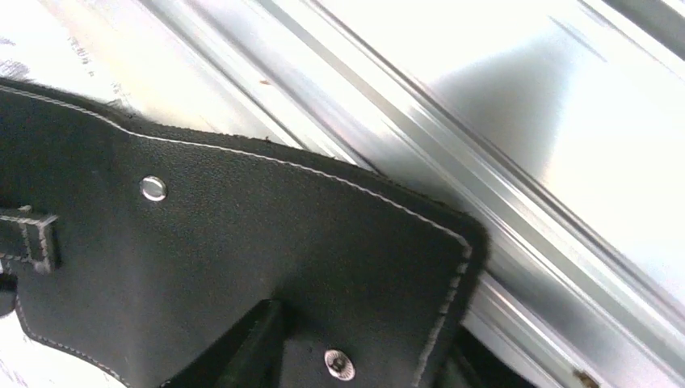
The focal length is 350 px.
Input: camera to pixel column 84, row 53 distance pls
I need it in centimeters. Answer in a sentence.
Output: From the viewpoint of this photo, pixel column 84, row 53 is 10.4 cm away.
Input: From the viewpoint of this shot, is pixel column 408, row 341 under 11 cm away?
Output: yes
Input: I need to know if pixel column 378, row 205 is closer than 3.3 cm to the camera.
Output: no
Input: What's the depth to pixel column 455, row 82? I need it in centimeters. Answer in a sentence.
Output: Seen from the camera, pixel column 455, row 82 lies at a depth of 6.4 cm.
